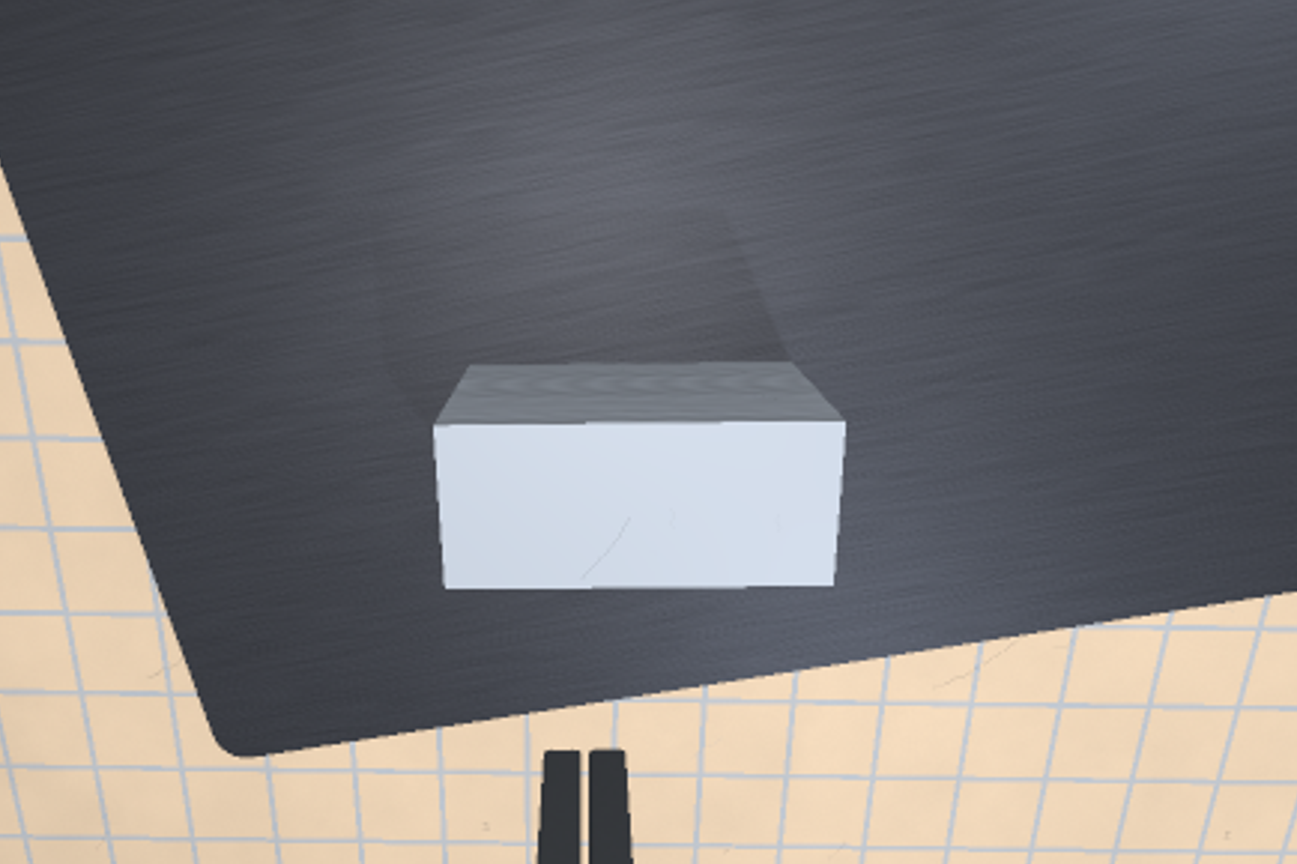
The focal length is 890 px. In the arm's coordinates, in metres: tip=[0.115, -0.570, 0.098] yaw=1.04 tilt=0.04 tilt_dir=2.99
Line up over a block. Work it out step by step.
Block: at (638, 476)
Where the gripper would land: (590, 516)
Offset right in the image ≈ 0.011 m
Offset up in the image ≈ 0.010 m
Image right, in the arm's axes = (cos(yaw), sin(yaw)) = (cos(1.04), sin(1.04)) = (0.506, 0.862)
Image up, in the arm's axes = (-sin(yaw), cos(yaw)) = (-0.862, 0.506)
Move = offset right · image right + offset up · image up = 0.011 · (0.506, 0.862) + 0.010 · (-0.862, 0.506) = (-0.003, 0.015) m
New position = tip + move = (0.115, -0.570) + (-0.003, 0.015) = (0.112, -0.555) m
Distance to move = √((-0.003)² + 0.015²) = 0.015 m
Lined up to begin with (within 0.02 m)? 0.015 < 0.02, so yes
